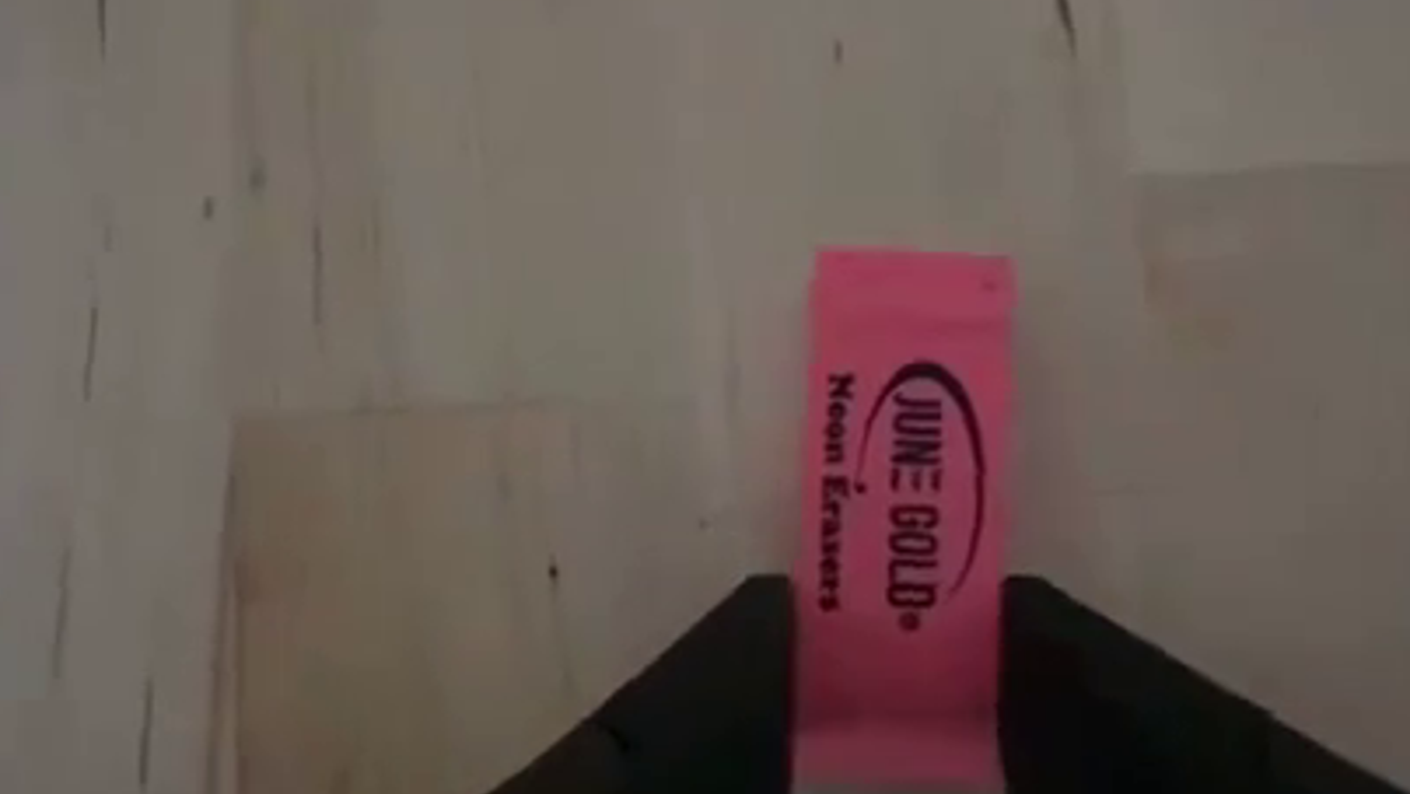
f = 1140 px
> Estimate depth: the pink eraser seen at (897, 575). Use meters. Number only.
0.097
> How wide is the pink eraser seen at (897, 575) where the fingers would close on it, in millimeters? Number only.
17
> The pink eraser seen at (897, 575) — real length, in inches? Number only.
1.8
